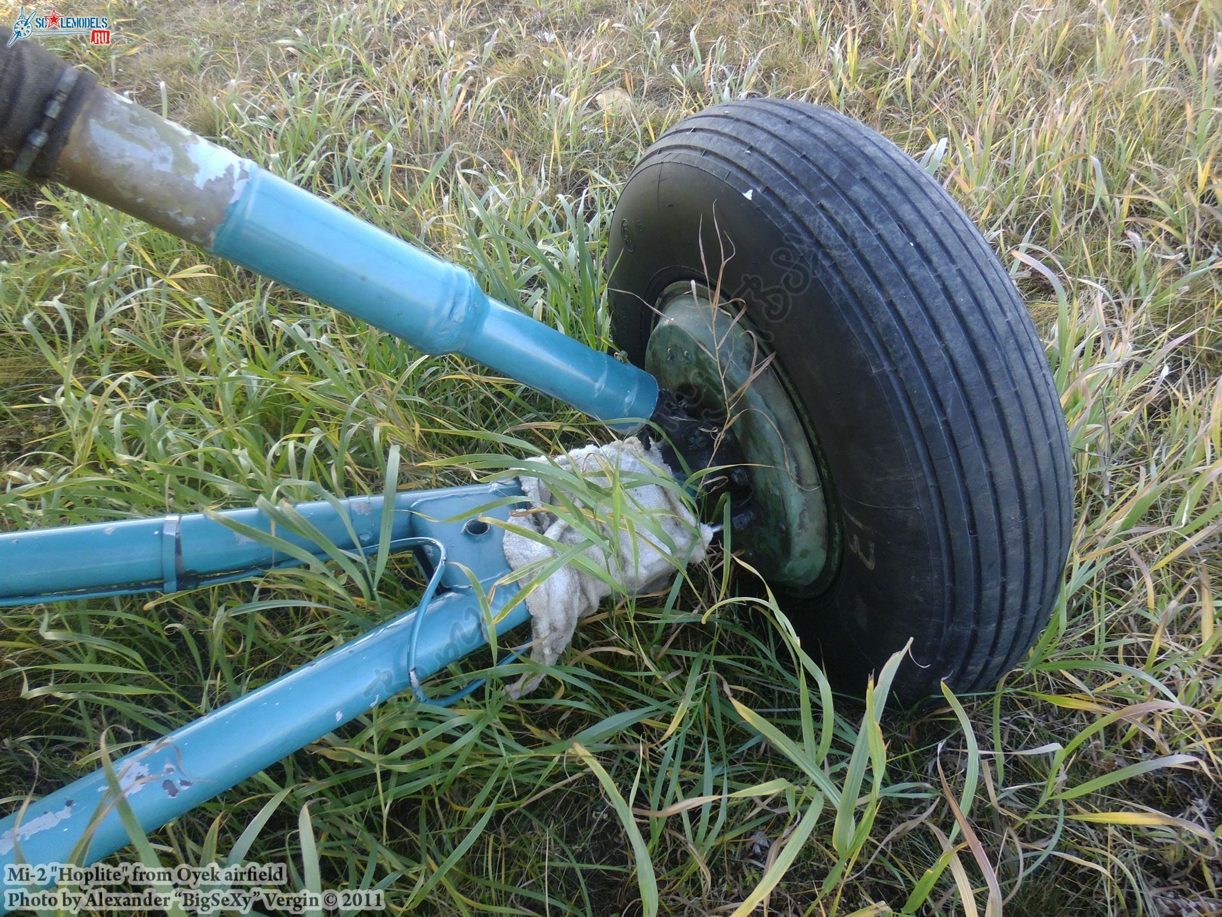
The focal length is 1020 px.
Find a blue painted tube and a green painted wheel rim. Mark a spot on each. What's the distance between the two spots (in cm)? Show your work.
Blue painted tube: pixel (417, 297), depth ~ 89.1 cm
Green painted wheel rim: pixel (758, 425), depth ~ 96.0 cm
Offset in the image plane ~ 32.7 cm
Depth offset = 96.0 - 89.1 = 6.9 cm
Straight-line distance = sqrt(offset in the image plane**2 + depth offset**2) = sqrt(32.7**2 + 6.9**2) = 33.4 cm
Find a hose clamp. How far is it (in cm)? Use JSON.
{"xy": [46, 123], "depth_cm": 73.9}
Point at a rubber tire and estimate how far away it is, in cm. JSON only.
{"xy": [872, 378], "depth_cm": 83.4}
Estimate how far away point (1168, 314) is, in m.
1.337
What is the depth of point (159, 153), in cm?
77.8
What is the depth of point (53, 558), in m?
0.898
